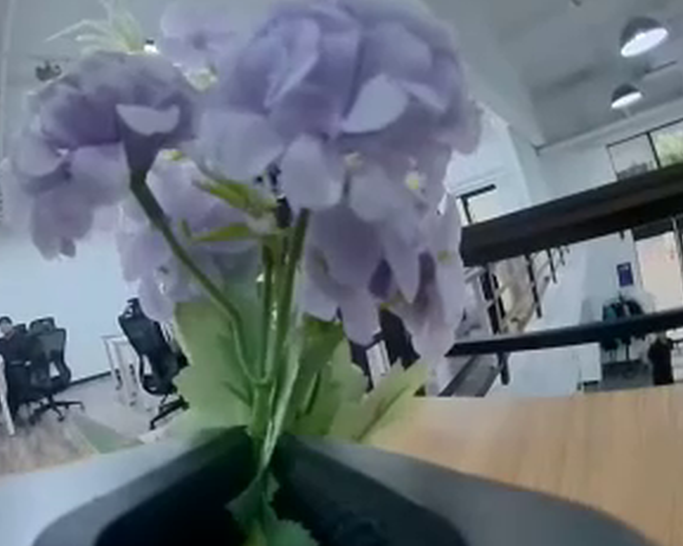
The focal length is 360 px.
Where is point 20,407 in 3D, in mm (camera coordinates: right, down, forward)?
(-3610, 1676, 3006)

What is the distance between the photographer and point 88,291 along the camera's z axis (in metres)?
4.32

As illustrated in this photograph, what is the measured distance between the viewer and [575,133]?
226.63 inches

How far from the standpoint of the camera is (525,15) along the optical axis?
377.2cm

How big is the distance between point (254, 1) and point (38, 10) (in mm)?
1801

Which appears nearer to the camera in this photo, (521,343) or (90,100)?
(90,100)

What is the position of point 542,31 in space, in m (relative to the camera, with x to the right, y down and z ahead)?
(2.929, -3.221, 4.201)

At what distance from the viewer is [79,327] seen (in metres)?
4.16

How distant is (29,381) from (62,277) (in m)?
1.75

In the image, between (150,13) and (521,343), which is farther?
(150,13)

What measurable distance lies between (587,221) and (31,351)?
4.38 m

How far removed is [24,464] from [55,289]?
287.9 cm

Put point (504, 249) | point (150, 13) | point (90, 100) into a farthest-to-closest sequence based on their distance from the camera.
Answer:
point (150, 13)
point (504, 249)
point (90, 100)

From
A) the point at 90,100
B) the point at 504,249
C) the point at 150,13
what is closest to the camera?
the point at 90,100

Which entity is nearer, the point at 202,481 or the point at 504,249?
the point at 202,481

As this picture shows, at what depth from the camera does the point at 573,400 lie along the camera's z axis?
1.455ft

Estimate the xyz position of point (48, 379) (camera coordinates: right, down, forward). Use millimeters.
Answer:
(-3006, 1200, 2924)

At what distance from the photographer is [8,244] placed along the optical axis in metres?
3.56

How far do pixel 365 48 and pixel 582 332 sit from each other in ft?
2.28

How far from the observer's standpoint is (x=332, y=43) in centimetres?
7.3

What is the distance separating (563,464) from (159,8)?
3.47 meters

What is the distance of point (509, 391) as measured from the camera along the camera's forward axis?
1918 millimetres

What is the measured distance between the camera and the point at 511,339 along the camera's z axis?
2.251ft
